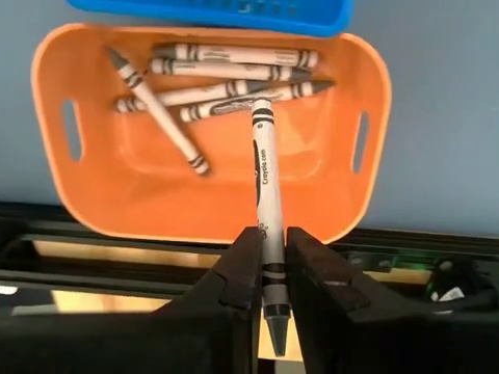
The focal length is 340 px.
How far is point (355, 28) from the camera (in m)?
0.179
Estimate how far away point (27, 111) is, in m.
0.212
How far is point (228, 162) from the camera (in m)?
0.219
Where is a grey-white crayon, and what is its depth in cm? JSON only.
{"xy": [265, 182], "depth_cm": 11.4}
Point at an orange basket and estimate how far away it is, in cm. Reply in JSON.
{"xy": [215, 203], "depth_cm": 20.2}
